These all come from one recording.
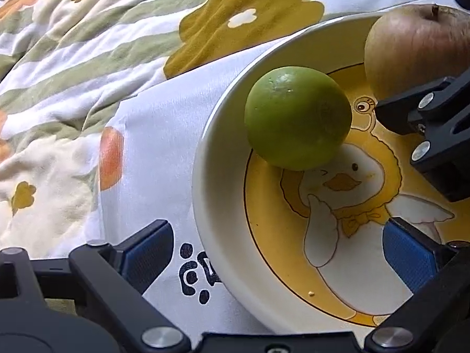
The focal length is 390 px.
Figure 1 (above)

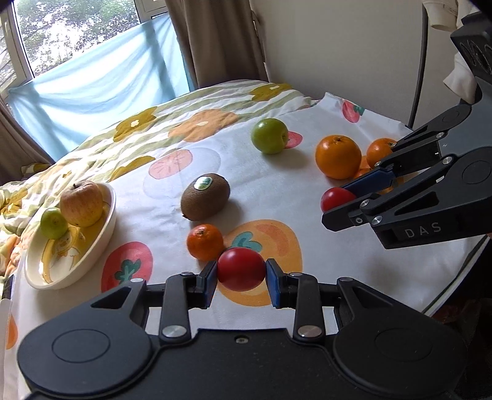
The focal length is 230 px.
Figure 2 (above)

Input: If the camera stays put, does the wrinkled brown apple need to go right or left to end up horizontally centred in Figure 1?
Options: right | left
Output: left
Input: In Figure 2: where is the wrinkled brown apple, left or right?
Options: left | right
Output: left
